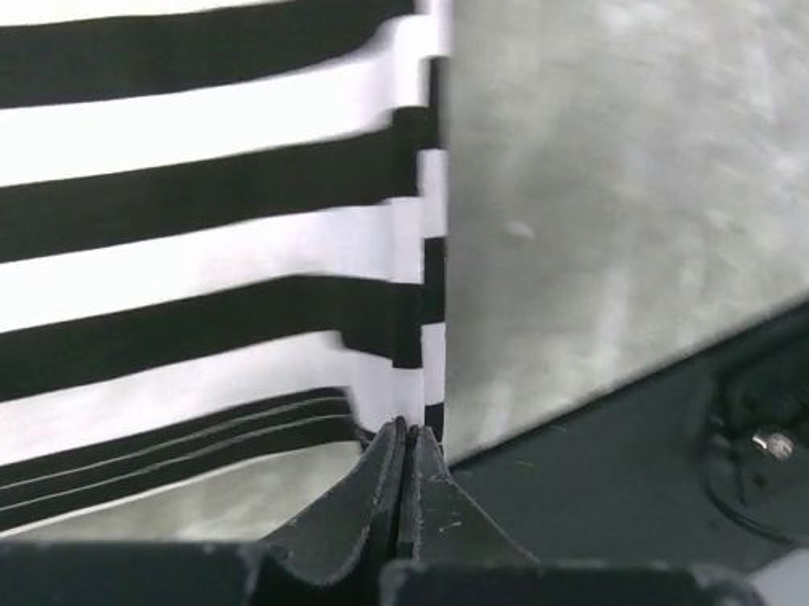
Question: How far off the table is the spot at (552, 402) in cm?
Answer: Approx. 0.0 cm.

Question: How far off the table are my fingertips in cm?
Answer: Approx. 7.1 cm.

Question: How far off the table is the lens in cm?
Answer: Approx. 20.4 cm.

